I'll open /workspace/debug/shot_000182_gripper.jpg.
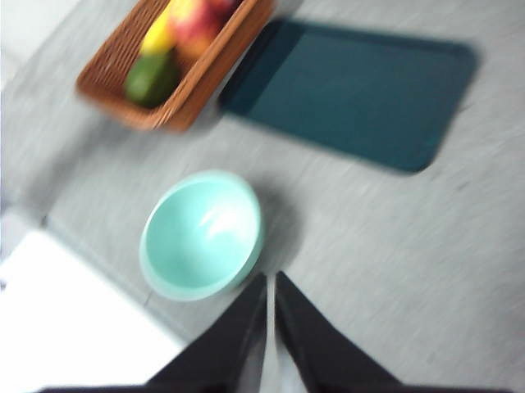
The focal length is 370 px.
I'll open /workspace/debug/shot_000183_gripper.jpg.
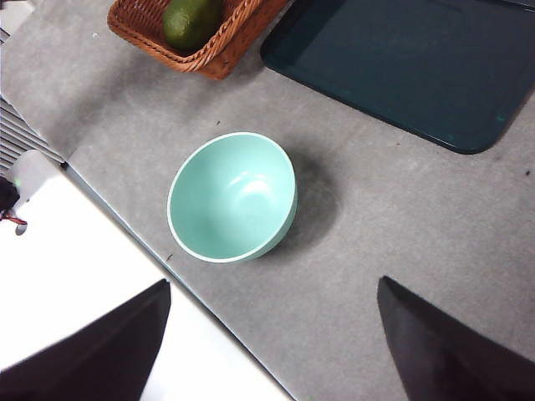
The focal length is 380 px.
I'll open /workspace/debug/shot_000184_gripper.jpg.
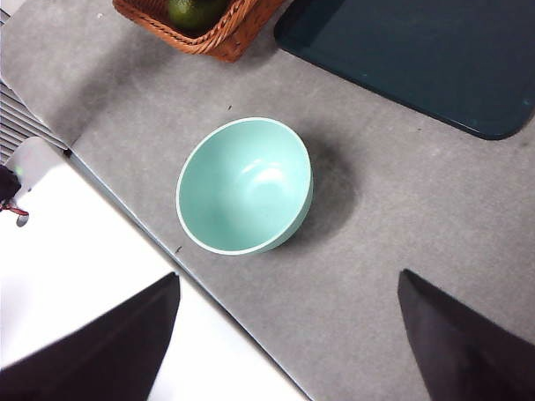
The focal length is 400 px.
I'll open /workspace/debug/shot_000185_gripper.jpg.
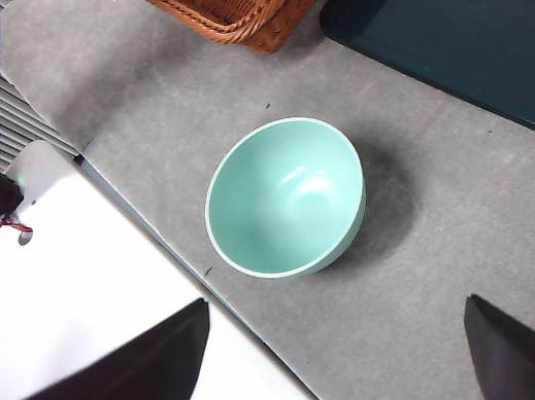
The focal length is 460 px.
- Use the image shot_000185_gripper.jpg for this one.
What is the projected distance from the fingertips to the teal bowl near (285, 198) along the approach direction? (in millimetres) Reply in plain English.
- About 251 millimeters, forward only.
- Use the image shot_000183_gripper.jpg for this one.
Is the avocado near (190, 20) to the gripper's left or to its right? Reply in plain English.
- It's left for the avocado near (190, 20).
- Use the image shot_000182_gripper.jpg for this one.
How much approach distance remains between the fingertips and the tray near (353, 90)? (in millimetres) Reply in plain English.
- 321 millimeters in the pointing direction.
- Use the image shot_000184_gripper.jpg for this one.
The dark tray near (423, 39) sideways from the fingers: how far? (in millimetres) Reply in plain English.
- 125 millimeters to the right, approximately.
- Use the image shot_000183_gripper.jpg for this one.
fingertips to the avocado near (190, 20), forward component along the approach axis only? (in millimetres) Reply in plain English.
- 382 millimeters forward.
